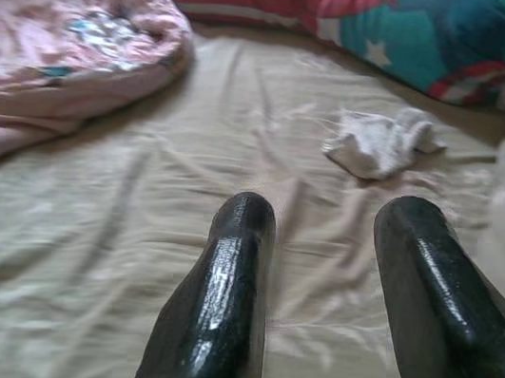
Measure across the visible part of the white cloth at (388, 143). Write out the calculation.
Physical size ≈ 16.3 cm
Endpoints: (322, 147), (439, 140)
Size in the image = √((439 − 322)² + (147 − 140)²) = 117 px
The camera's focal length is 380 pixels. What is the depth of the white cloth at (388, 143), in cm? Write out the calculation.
Distance from the camera = focal length × physical size / size in the image = 380 × 16.3 / 117 = 52.9 cm
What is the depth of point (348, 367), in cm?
29.8
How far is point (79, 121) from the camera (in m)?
0.520
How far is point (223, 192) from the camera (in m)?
0.446
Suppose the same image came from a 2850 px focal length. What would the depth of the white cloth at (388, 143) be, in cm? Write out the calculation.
Distance from the camera = focal length × physical size / size in the image = 2850 × 16.3 / 117 = 397.1 cm
